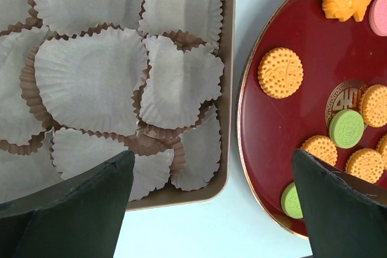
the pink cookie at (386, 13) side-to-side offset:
right 18.9 centimeters
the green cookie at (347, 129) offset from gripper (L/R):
right 14.9 centimeters
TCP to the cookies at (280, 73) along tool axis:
12.1 centimeters
